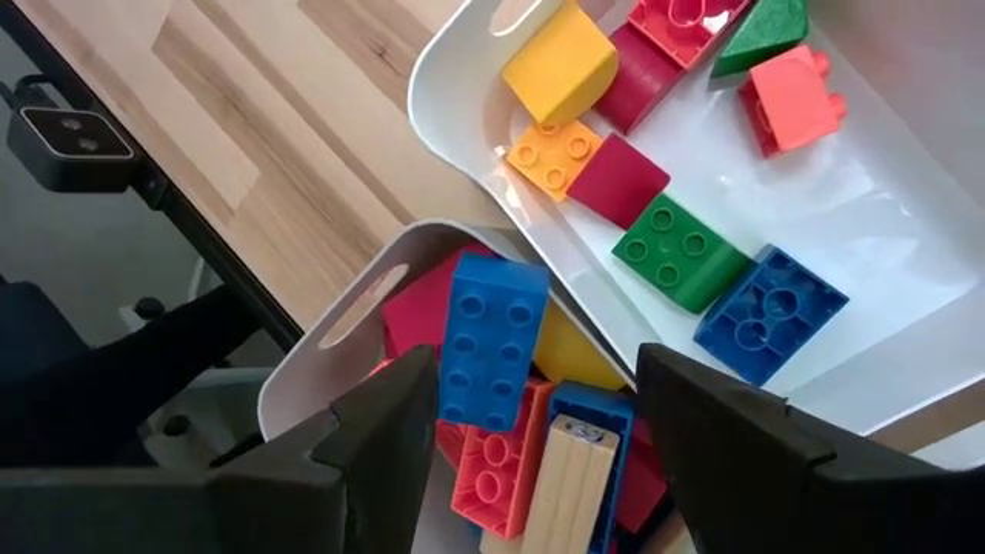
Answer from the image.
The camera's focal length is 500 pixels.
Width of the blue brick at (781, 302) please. 1.9 inches
